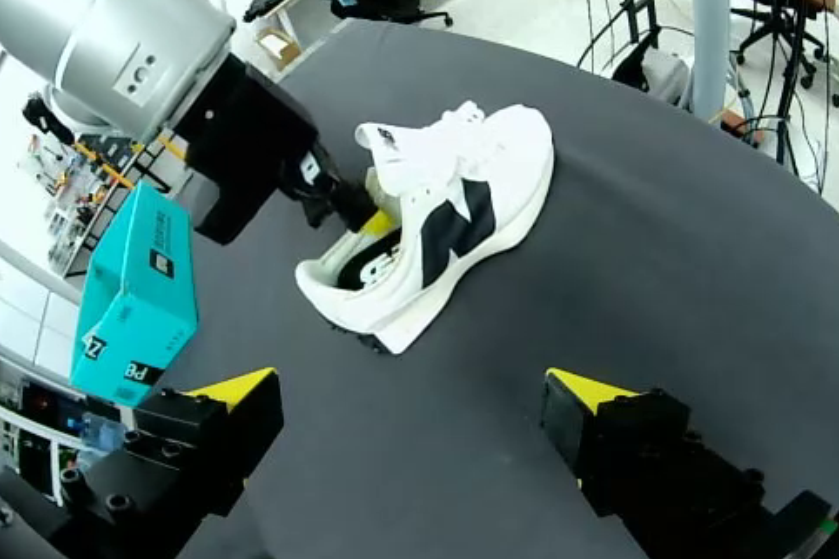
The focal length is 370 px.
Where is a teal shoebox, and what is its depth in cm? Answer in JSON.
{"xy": [140, 316], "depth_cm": 45.1}
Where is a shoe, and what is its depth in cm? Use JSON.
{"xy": [460, 183], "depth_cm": 31.2}
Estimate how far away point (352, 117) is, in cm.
61.1
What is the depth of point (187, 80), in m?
0.150
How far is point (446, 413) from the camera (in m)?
0.291
